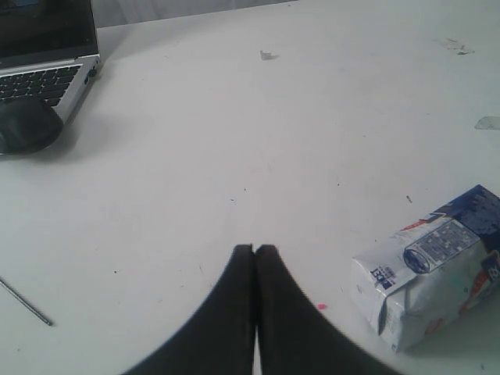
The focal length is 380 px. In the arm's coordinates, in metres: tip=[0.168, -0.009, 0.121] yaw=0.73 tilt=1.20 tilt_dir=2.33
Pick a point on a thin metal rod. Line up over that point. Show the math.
Thin metal rod: at (49, 323)
Spot straight below the gripper: below the image
Gap right in the image ≈ -0.148 m
Gap up in the image ≈ 0.058 m
Image right, in the arm's axes = (cos(yaw), sin(yaw)) = (cos(0.73), sin(0.73)) = (0.745, 0.667)
Image up, in the arm's axes = (-sin(yaw), cos(yaw)) = (-0.667, 0.745)
Move = gap right × image right + gap up × image up = -0.148 × (0.745, 0.667) + 0.058 × (-0.667, 0.745) = (-0.149, -0.056) m
Goal = tip + move = (0.168, -0.009) + (-0.149, -0.056) = (0.019, -0.065) m
Length of the move = √((-0.149)² + (-0.056)²) = 0.159 m
Lined up to begin with (within 0.02 m)? 0.159 ≥ 0.02, so no
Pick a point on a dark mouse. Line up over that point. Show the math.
Dark mouse: at (32, 125)
Spot straight below the gripper: below the image
Gap right in the image ≈ -0.231 m
Gap up in the image ≈ 0.256 m
Image right, in the arm's axes = (cos(yaw), sin(yaw)) = (cos(0.73), sin(0.73)) = (0.745, 0.667)
Image up, in the arm's axes = (-sin(yaw), cos(yaw)) = (-0.667, 0.745)
Move = gap right × image right + gap up × image up = -0.231 × (0.745, 0.667) + 0.256 × (-0.667, 0.745) = (-0.343, 0.037) m
Goal = tip + move = (0.168, -0.009) + (-0.343, 0.037) = (-0.175, 0.028) m
Length of the move = √((-0.343)² + 0.037²) = 0.345 m
Lined up to begin with (within 0.02 m)? 0.345 ≥ 0.02, so no
